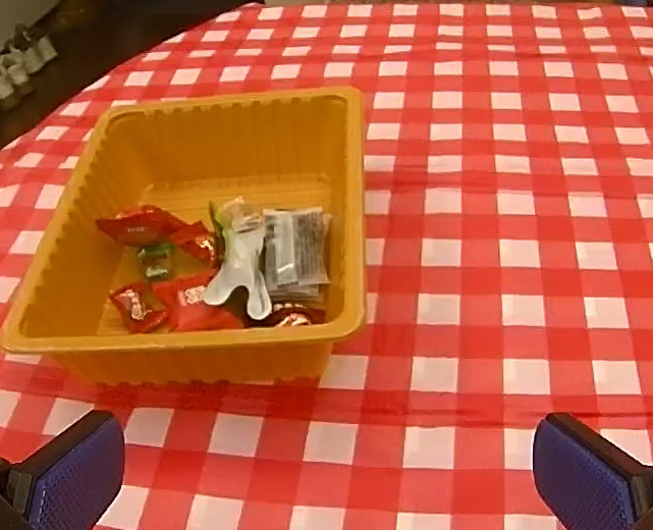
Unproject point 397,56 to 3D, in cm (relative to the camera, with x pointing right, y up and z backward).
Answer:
(7.3, 21.3, -75.7)

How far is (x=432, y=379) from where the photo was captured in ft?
1.458

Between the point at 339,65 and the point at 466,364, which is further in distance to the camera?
the point at 339,65

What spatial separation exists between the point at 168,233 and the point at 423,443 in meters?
0.240

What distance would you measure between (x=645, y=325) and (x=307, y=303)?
8.68 inches

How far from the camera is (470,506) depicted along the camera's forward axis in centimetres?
37.6

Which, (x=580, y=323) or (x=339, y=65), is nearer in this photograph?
(x=580, y=323)

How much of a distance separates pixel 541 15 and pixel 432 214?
1.289 ft

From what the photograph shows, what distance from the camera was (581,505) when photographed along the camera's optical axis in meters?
0.108

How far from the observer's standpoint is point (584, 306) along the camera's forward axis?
0.476 m

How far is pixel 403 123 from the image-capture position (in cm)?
66.2

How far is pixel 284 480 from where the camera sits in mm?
401

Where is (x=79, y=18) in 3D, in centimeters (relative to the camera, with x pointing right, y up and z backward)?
(-101.0, 99.8, -288.2)

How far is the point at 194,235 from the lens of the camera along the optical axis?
53.4 cm

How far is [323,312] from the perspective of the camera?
496 millimetres

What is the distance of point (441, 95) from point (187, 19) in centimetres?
240.1

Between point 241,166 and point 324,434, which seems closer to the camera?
point 324,434

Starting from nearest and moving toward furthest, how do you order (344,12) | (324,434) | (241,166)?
(324,434) → (241,166) → (344,12)

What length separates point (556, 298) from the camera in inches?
19.10

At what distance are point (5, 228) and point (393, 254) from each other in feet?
1.075

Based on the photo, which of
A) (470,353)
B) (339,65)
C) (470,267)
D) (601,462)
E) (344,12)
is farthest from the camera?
(344,12)

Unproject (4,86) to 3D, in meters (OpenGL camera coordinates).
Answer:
(-1.118, 0.612, -2.422)

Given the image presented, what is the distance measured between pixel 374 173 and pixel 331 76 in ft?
0.578
